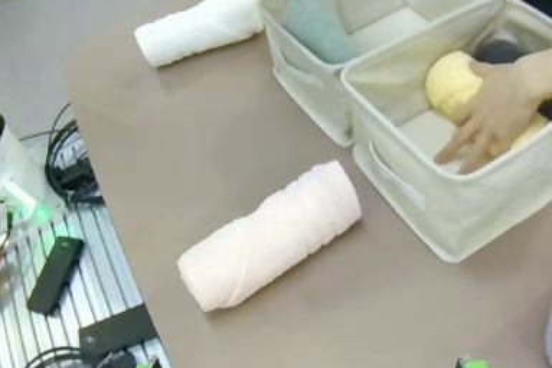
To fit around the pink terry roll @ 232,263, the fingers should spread 7.3 cm.
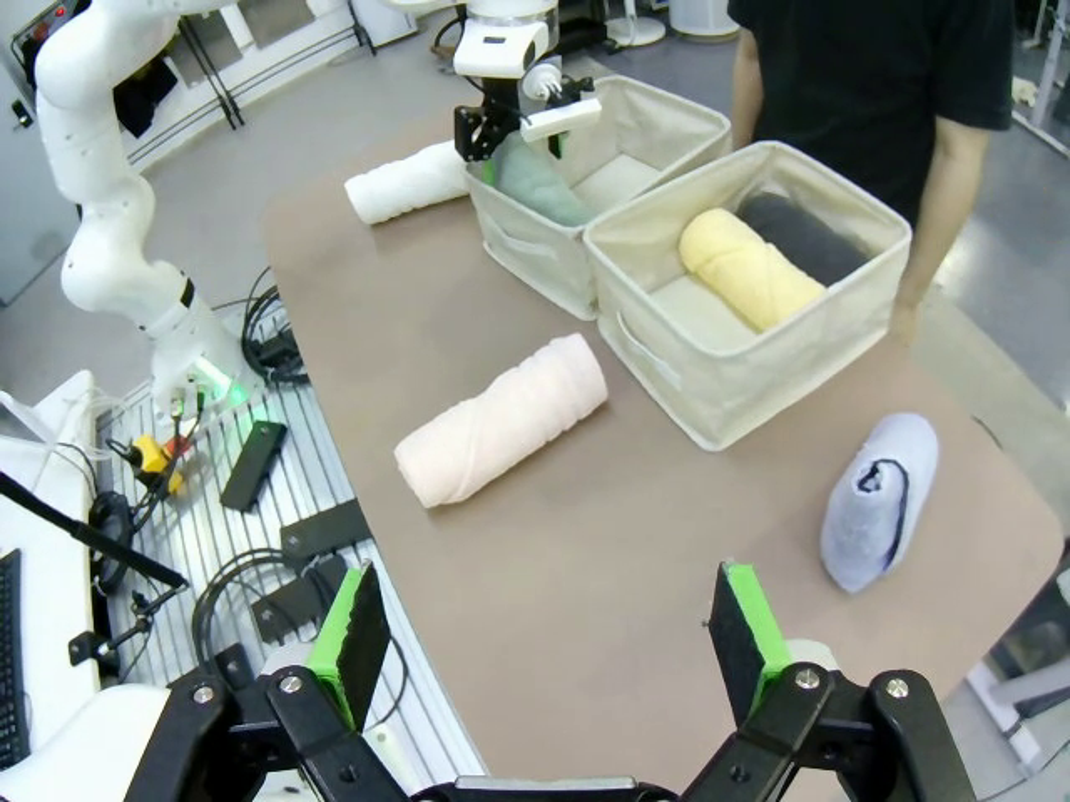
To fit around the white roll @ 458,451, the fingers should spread 7.3 cm.
